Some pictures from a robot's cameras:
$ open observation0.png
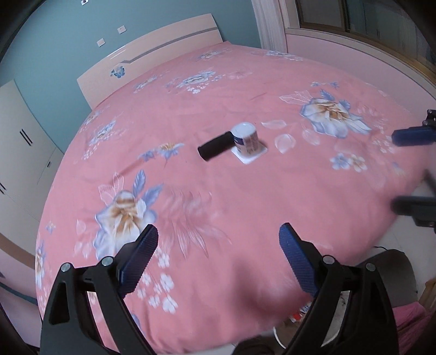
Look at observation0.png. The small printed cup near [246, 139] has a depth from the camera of 30.9 cm.
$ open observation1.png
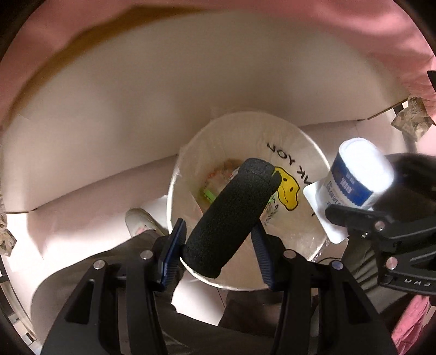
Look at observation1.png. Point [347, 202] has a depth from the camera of 9.0 cm.
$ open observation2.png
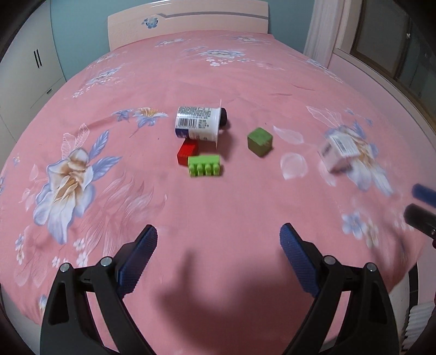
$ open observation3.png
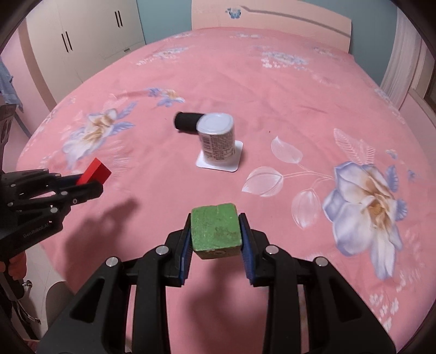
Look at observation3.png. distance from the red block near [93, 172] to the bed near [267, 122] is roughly 28.6 cm
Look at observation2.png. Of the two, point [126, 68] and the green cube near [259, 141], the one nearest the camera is the green cube near [259, 141].
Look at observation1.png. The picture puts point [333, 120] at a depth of 45.8 cm.
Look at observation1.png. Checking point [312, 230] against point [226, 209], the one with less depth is point [226, 209].
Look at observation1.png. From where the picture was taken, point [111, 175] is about 40.5 cm away.
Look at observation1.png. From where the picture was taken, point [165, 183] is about 47.0 cm away.
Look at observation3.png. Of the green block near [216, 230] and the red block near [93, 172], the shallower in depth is the green block.
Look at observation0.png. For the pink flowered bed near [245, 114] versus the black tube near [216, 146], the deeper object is the pink flowered bed.
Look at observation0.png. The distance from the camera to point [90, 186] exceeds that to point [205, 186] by 12.4 cm.
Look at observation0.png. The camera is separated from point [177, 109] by 58.7 cm.
